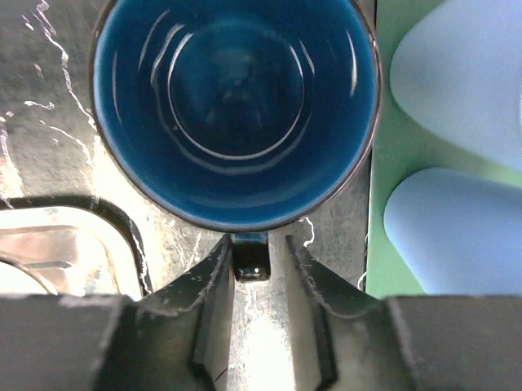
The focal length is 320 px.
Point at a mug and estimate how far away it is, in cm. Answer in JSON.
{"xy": [236, 107], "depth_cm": 15.8}
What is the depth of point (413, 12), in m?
0.168
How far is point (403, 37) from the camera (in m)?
0.172
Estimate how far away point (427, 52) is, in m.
0.139
